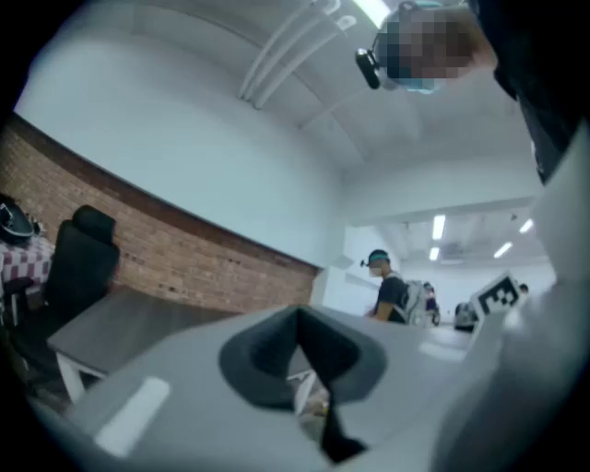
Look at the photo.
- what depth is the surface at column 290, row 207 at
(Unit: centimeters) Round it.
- about 139 cm
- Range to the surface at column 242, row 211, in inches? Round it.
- about 42 in
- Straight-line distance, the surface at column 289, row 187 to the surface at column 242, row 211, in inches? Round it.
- about 23 in
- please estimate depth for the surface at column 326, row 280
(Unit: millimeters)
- about 1605 mm
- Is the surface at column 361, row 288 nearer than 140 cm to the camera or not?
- no
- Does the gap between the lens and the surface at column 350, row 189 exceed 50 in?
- yes
